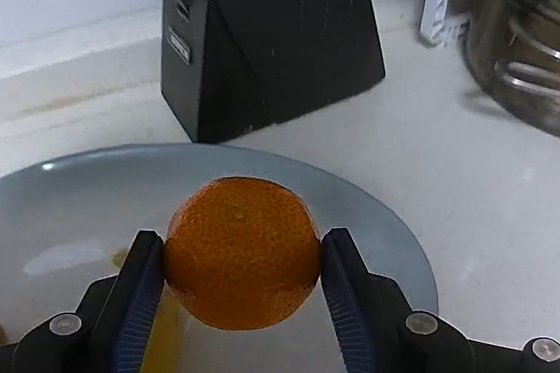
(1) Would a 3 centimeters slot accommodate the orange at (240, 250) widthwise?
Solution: No.
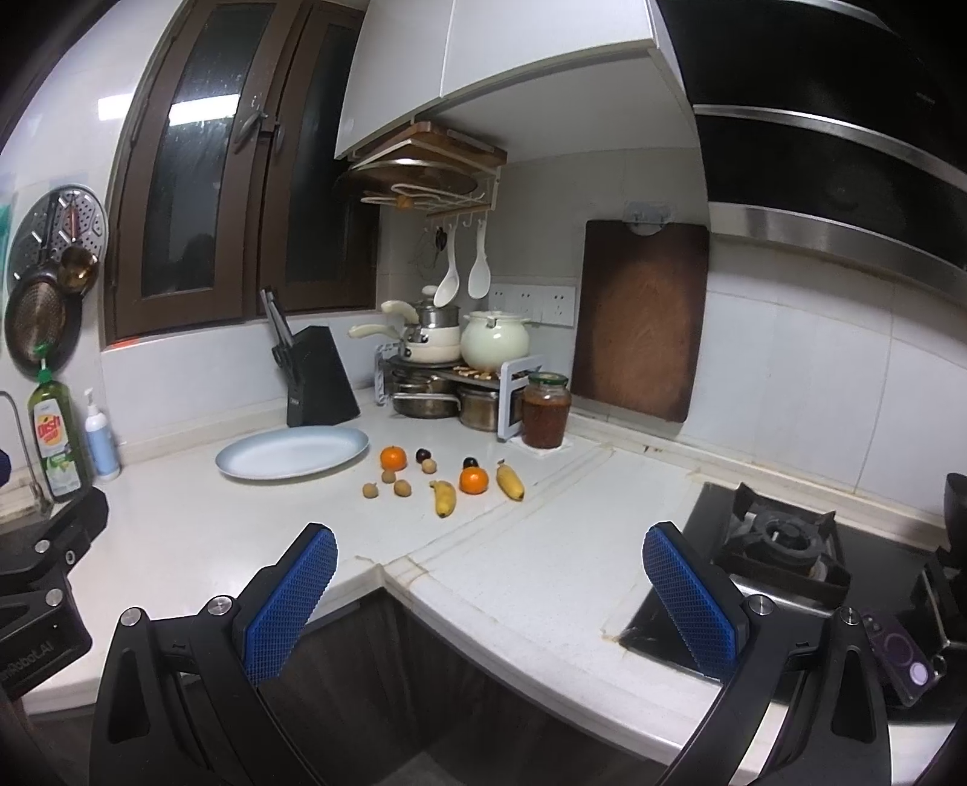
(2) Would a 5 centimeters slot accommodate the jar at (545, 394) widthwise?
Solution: No.
